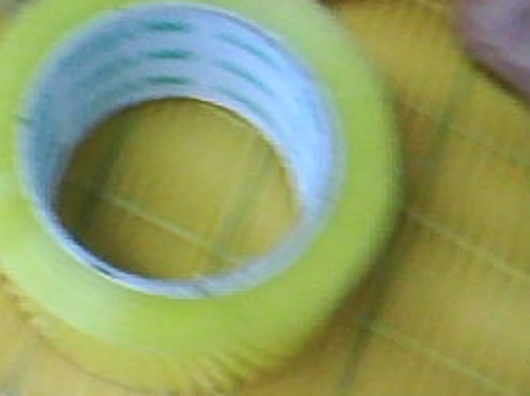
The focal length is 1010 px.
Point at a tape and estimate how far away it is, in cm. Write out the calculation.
Pixel: (133, 29)
Edge pixels: (9, 280), (354, 46)
Span in pixels = √((354 - 9)² + (280 - 46)²) = 417 px
Physical span ≈ 10.9 cm
Distance from the camera = focal length · physical span / span in pixels = 1010 · 10.9 / 417 = 26.4 cm
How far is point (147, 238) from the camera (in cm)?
30.6
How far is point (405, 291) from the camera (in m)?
0.296
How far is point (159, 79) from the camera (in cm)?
30.5
